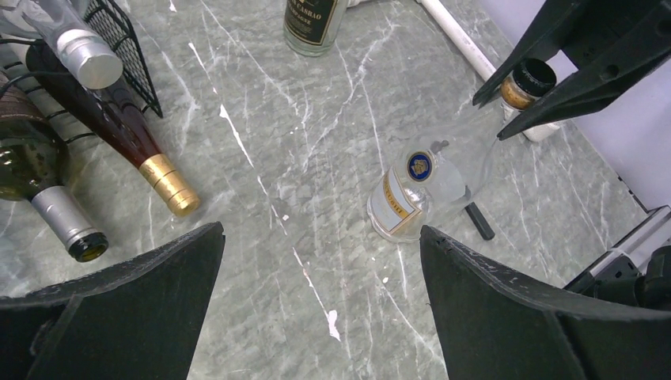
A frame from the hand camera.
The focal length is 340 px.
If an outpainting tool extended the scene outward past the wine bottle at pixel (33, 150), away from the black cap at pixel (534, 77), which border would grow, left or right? left
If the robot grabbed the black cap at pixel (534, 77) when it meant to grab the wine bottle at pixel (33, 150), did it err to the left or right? right
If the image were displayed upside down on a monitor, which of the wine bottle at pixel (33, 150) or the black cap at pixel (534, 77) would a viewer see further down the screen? the black cap
